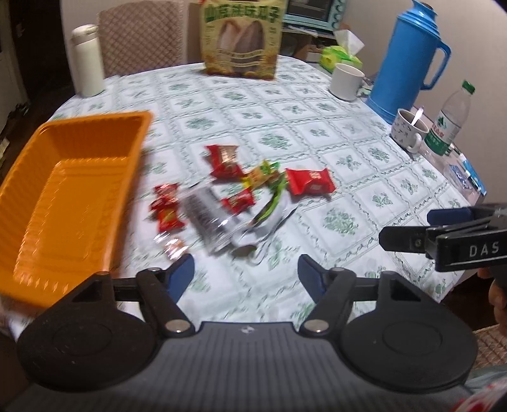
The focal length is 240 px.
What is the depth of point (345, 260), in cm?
25.9
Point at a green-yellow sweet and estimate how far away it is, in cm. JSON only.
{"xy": [263, 173], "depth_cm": 30.7}
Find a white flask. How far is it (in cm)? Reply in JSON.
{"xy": [87, 60], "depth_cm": 38.2}
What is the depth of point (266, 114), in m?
0.444
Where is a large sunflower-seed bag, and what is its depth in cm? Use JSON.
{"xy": [242, 38], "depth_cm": 46.3}
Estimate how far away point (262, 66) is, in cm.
52.8
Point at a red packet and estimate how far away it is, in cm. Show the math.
Position in the image: (309, 185)
Opposite edges: (310, 170), (310, 195)
Apparent size = 195 - 170 = 25 px
Real size ≈ 3.4 cm
Distance = focal length * real size / apparent size = 240 * 3.4 / 25 = 32.6 cm
